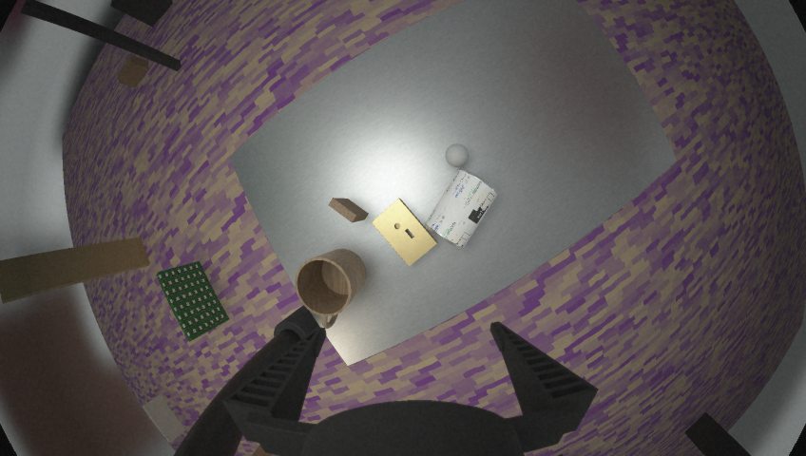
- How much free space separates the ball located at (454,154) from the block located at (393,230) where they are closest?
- ~10.2 cm
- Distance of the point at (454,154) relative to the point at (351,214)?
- ~19.0 cm
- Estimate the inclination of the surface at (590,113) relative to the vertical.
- ~90°
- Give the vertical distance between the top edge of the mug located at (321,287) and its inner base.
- ~9.6 cm
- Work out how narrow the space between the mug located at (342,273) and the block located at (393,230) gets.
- ~6.3 cm
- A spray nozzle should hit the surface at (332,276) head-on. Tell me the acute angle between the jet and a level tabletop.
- ~90°
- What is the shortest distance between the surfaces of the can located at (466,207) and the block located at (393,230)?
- ~0.6 cm
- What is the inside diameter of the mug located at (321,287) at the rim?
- ~8.9 cm
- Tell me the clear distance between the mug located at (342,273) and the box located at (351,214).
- ~6.1 cm
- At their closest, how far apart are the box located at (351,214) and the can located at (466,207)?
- ~10.4 cm
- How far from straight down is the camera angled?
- ~9°
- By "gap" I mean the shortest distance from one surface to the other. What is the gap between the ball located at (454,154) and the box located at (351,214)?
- ~16.5 cm
